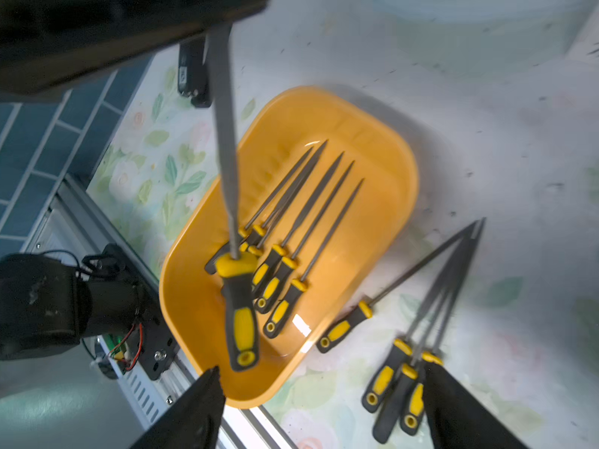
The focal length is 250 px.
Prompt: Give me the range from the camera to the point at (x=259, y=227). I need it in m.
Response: 0.281

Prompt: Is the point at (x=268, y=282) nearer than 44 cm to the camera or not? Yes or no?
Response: Yes

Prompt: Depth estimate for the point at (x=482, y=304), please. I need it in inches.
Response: 7.8

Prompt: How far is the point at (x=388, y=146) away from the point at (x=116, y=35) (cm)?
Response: 17.5

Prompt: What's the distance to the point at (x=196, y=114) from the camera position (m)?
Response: 0.374

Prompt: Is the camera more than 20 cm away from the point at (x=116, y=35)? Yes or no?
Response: No

